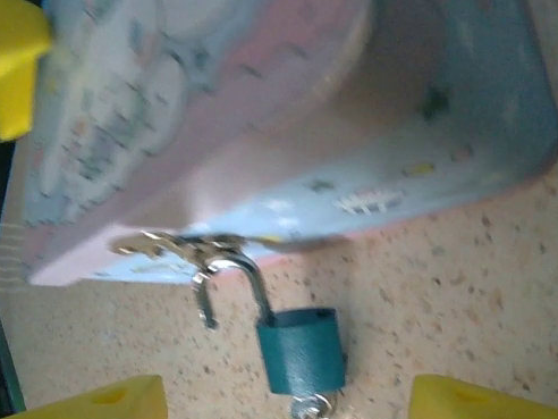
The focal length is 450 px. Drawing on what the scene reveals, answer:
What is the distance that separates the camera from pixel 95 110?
0.416 feet

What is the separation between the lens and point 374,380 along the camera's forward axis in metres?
0.130

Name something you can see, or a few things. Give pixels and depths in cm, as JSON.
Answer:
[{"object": "padlock", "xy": [302, 350], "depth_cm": 12.7}]

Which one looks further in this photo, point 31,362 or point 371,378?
point 31,362

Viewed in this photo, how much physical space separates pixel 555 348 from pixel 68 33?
0.177m

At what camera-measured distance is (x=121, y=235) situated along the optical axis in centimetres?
11.3

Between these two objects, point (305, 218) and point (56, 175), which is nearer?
point (305, 218)

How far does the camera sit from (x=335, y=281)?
14.7 centimetres

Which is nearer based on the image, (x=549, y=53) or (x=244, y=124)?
(x=244, y=124)

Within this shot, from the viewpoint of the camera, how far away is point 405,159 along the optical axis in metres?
0.083

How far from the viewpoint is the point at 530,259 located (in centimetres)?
10.3

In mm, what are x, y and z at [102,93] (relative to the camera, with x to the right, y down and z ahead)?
(-49, -32, 124)

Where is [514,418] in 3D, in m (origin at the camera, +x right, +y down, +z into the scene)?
(0.038, 0.034, 0.069)

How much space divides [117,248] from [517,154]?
10.2cm

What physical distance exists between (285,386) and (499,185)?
0.081 m

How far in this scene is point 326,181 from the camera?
88mm

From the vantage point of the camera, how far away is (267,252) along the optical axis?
0.501ft
